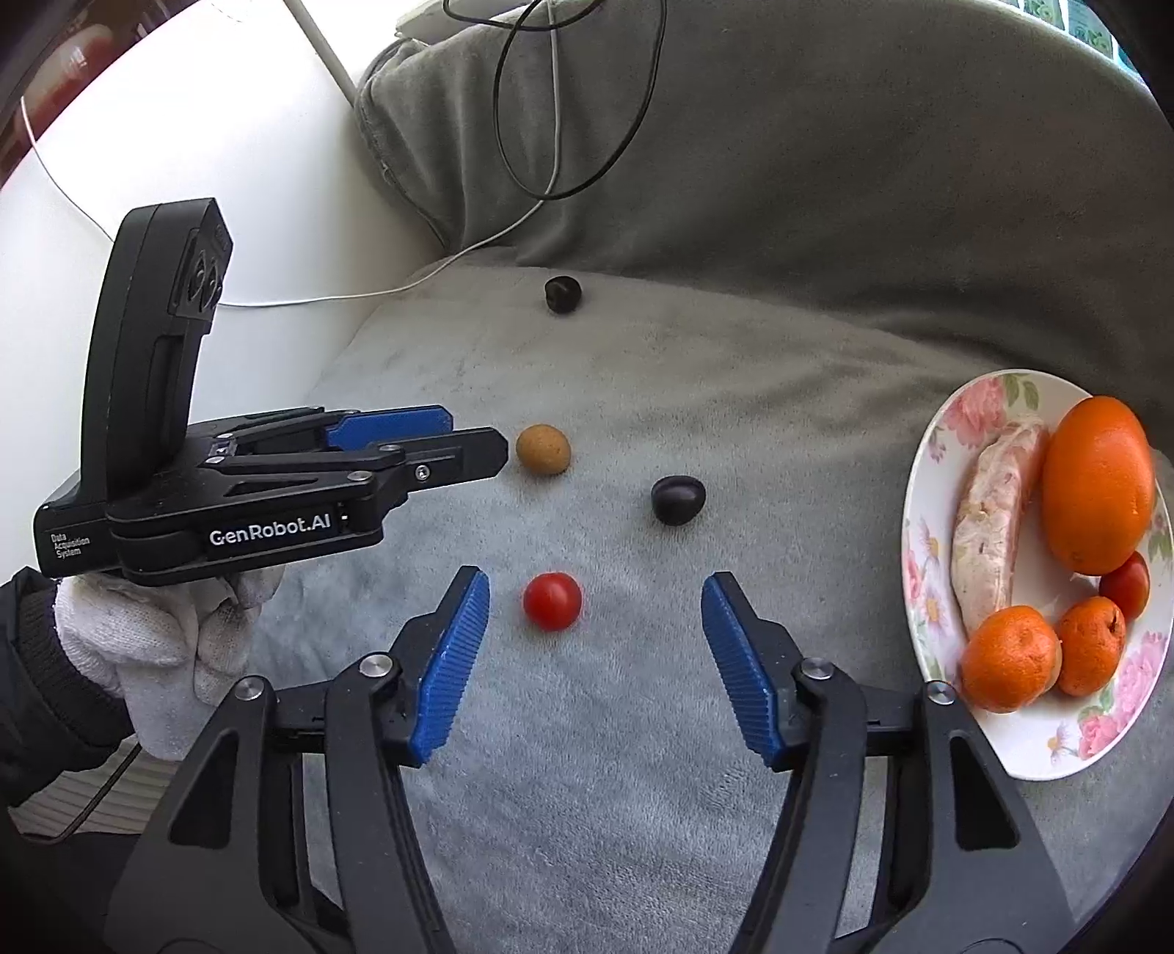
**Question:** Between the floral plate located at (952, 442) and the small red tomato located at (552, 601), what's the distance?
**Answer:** ~182 mm

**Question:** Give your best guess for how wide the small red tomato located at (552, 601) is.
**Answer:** ~25 mm

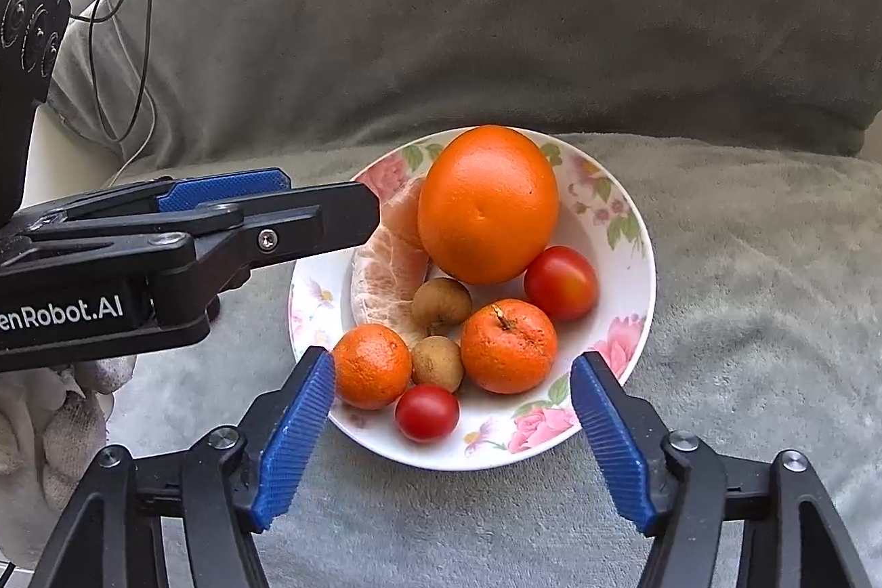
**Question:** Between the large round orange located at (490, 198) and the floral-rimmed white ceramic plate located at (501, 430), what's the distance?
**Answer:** ~96 mm

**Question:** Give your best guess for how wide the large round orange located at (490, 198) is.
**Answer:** ~69 mm

